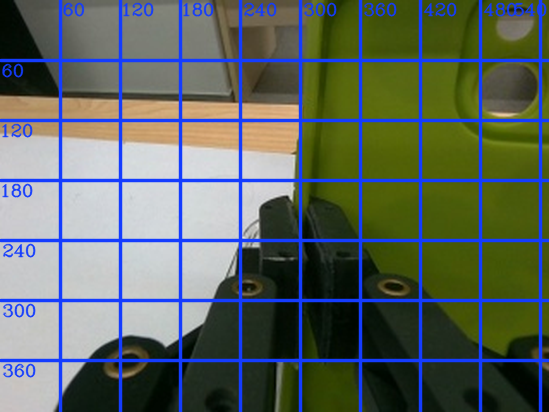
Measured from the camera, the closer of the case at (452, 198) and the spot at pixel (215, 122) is the case at (452, 198).
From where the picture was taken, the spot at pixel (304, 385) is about 10.7 cm away.
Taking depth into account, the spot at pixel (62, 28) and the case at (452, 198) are 165.9 cm apart.
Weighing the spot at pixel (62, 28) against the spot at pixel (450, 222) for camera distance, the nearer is the spot at pixel (450, 222).
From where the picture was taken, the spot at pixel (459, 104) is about 9.1 cm away.
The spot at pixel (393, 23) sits 8.8 cm from the camera.
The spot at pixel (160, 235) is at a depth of 21.5 cm.
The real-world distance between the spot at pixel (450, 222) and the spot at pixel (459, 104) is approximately 2.9 cm.
